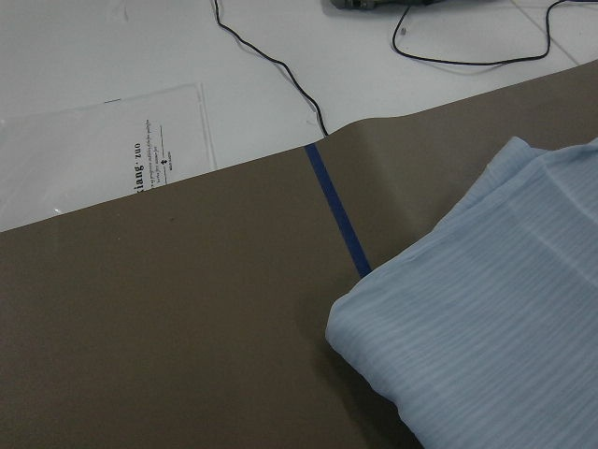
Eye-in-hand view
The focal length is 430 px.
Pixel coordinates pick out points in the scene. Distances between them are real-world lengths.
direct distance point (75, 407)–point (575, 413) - 32.3 cm
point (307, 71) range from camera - 60.9 cm
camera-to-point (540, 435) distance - 25.9 cm
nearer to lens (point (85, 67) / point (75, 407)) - point (75, 407)
